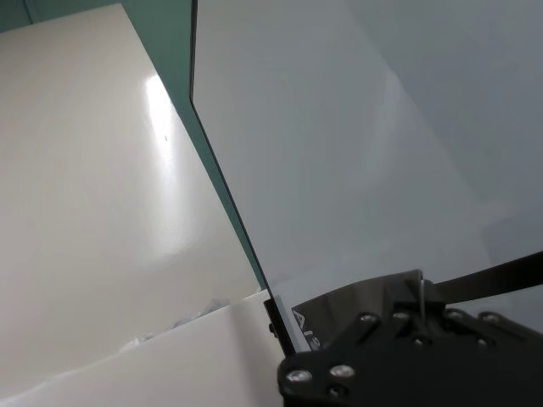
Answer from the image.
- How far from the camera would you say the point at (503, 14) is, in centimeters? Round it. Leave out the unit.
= 23
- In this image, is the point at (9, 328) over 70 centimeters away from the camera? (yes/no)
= Yes.
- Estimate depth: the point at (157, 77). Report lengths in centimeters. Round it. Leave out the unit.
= 155
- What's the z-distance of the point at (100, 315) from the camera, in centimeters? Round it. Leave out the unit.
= 118
